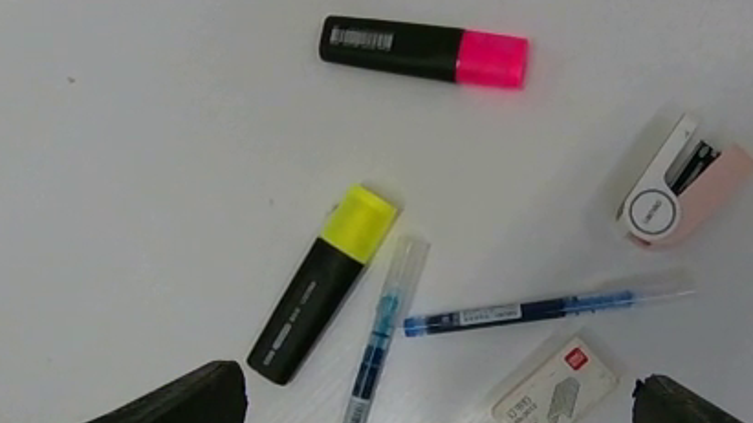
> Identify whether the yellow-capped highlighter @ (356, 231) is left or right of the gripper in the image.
left
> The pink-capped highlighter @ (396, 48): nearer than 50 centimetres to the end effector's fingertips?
yes
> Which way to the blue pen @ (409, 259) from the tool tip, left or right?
left
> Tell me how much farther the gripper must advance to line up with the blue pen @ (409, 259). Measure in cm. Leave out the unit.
16.4
